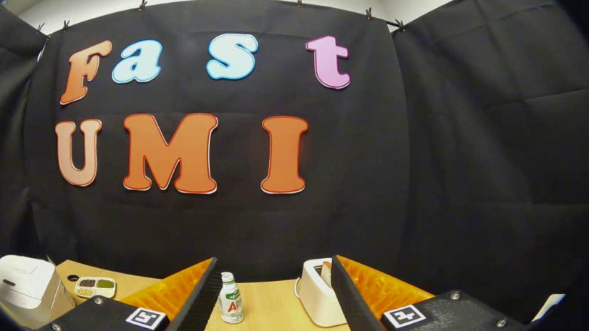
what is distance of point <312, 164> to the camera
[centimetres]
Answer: Somewhere near 83.3 cm.
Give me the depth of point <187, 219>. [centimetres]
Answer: The camera is 72.7 cm from point <187, 219>.
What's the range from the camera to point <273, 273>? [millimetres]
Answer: Roughly 797 mm.
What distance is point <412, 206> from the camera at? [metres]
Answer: Maybe 0.872 m.
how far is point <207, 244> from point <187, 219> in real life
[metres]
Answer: About 0.125 m.
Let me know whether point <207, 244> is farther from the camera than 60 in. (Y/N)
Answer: N.
